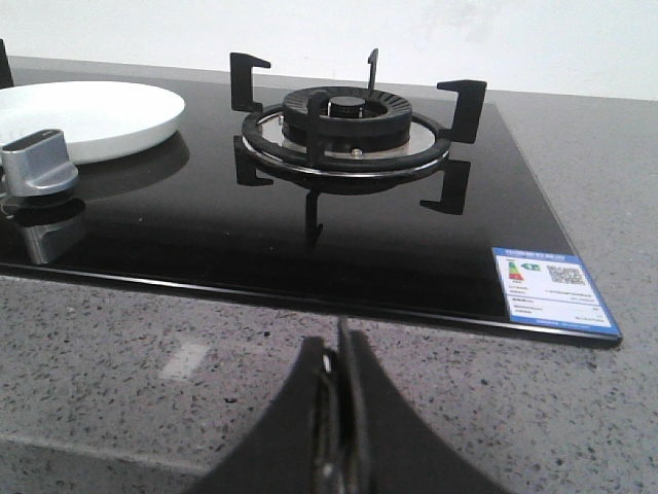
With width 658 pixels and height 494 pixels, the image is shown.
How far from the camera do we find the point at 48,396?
0.188 meters

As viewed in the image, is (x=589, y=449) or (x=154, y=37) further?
(x=154, y=37)

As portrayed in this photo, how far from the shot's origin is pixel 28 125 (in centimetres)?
42.6

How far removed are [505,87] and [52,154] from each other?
0.561 meters

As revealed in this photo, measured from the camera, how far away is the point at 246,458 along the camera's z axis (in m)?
0.069

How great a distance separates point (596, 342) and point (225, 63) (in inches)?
24.16

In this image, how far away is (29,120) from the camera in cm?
43.6

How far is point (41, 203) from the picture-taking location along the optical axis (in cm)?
30.3

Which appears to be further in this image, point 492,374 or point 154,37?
point 154,37

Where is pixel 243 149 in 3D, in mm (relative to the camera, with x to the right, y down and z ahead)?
(-67, -69, 411)

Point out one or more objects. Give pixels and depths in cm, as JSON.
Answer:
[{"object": "burners", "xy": [344, 128], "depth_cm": 38.3}]

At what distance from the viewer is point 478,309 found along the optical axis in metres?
0.234

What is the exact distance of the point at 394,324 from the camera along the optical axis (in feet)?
0.758

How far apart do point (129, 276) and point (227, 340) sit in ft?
0.220

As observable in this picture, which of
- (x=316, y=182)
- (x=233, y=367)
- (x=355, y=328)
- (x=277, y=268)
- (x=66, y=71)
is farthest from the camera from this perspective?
(x=66, y=71)

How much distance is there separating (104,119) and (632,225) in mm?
422

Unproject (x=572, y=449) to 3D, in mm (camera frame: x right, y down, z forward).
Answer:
(86, 75, 178)

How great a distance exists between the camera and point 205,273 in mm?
253
